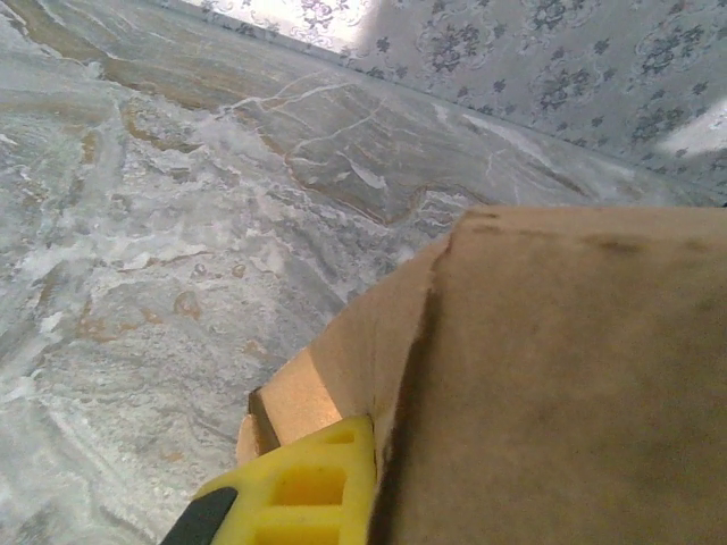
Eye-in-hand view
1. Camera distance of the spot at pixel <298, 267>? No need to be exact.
approximately 11 inches
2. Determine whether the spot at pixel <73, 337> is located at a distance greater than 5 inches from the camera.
yes
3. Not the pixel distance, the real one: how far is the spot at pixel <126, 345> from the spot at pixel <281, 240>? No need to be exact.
approximately 4 inches
